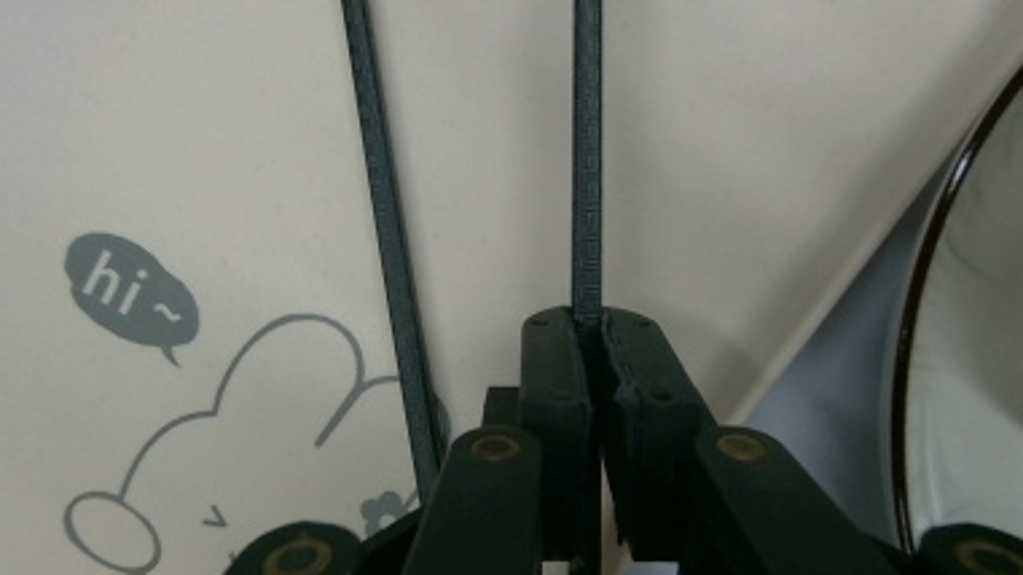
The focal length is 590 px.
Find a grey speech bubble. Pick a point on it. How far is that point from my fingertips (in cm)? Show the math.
Where the fingertips would meet: at (582, 355), depth ~ 11.2 cm
Grey speech bubble: at (132, 296), depth ~ 12.3 cm
Forward = object depth - fingertip depth = 12.3 - 11.2 = 1.1 cm
Right of the fingertips ~ -9.4 cm
Down from the fingertips ~ -1.2 cm
Straight-line distance = sqrt(forward**2 + right**2 + down**2) = sqrt(1.1**2 + (-9.4)**2 + (-1.2)**2) = 9.5 cm
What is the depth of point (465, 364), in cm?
11.9
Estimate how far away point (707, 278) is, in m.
0.115
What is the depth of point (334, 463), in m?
0.121
